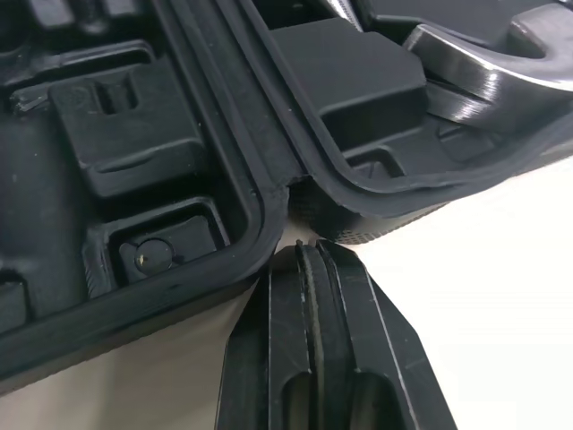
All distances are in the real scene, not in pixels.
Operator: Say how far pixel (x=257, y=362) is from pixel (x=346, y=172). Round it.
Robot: 0.04 m
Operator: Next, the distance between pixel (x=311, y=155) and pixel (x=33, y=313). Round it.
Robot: 0.07 m
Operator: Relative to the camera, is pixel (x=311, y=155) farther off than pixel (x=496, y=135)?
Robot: No
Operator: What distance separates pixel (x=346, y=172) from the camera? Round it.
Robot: 0.08 m
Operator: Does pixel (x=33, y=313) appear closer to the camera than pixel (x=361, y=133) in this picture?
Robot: Yes
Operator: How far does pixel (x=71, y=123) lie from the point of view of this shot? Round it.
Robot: 0.09 m
